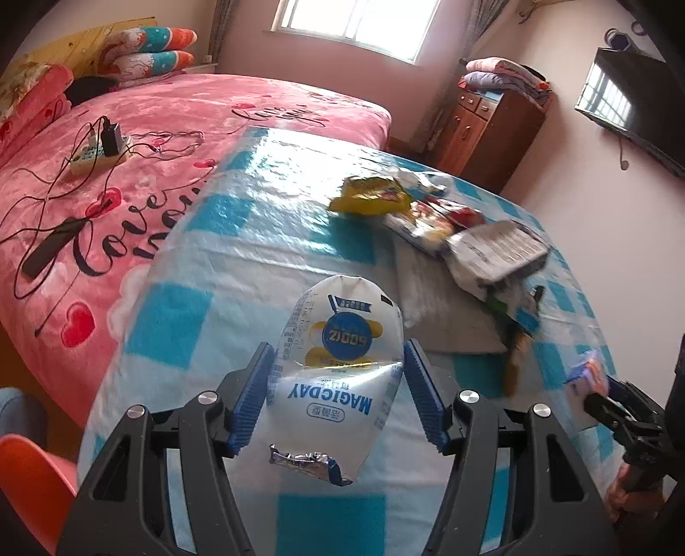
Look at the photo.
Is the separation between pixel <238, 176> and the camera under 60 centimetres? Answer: Yep
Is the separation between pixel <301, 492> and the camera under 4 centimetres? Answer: Nope
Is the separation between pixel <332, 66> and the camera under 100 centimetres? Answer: Nope
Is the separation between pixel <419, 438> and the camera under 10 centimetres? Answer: Nope
